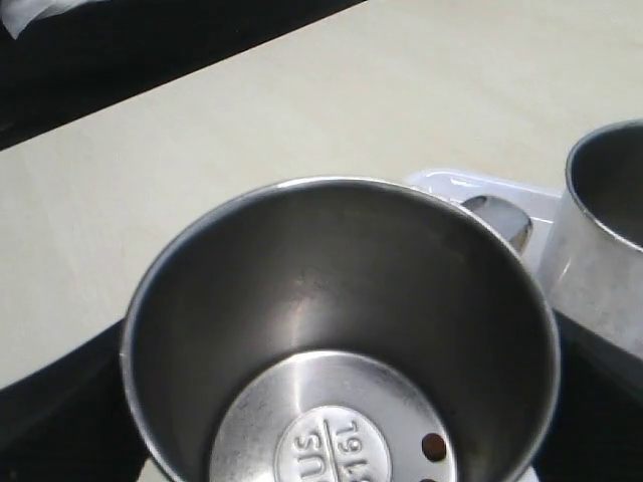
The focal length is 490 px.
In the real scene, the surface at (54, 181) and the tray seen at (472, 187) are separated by 29.0 centimetres, point to point.
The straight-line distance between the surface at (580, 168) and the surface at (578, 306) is 5.6 centimetres.
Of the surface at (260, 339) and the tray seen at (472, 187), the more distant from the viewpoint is the tray seen at (472, 187).
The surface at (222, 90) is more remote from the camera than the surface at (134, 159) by 6.1 centimetres.
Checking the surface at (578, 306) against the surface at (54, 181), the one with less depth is the surface at (578, 306).
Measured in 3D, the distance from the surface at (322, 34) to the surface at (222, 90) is 12.7 centimetres.
